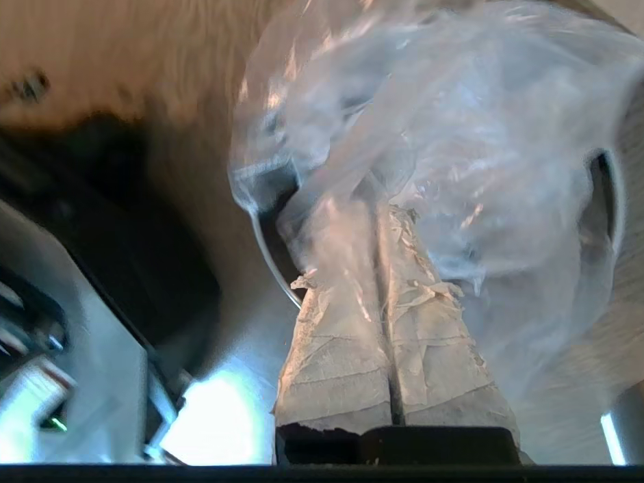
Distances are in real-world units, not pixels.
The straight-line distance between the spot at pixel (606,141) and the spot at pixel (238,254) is 50 cm.
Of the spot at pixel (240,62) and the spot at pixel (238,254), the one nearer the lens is the spot at pixel (240,62).
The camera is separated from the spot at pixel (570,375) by 57 cm.
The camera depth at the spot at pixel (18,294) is 52 cm.
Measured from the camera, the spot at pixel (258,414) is 86 cm away.
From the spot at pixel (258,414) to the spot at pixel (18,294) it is 50 cm.
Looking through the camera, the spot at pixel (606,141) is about 42 cm away.
